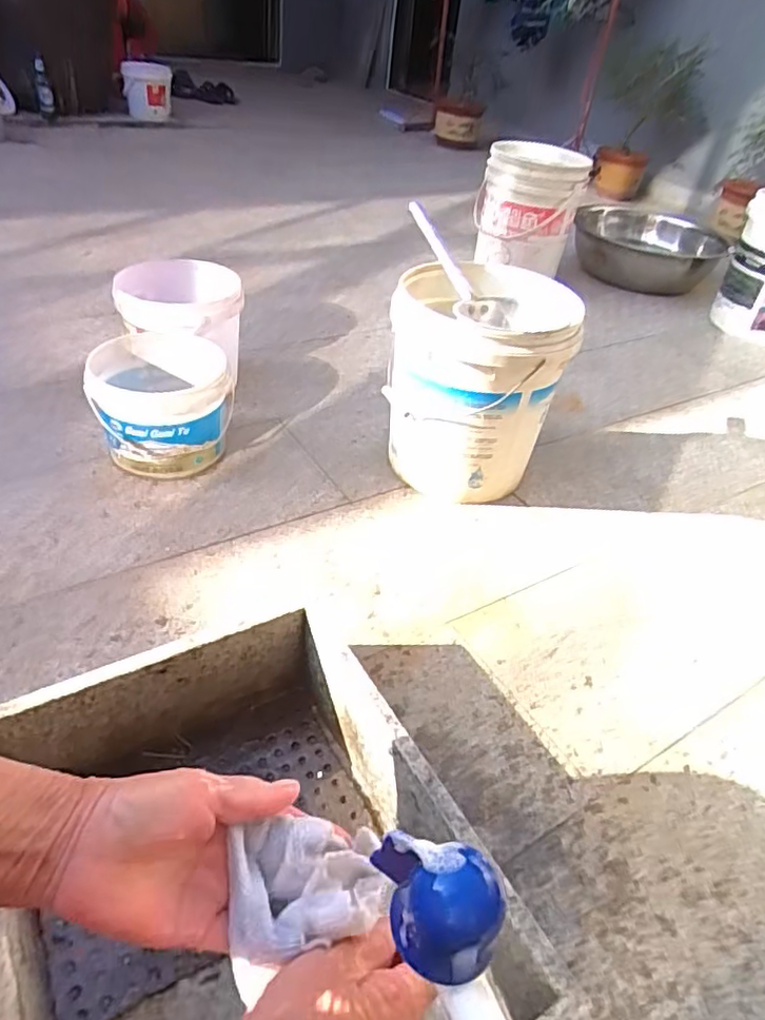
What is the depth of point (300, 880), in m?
0.326
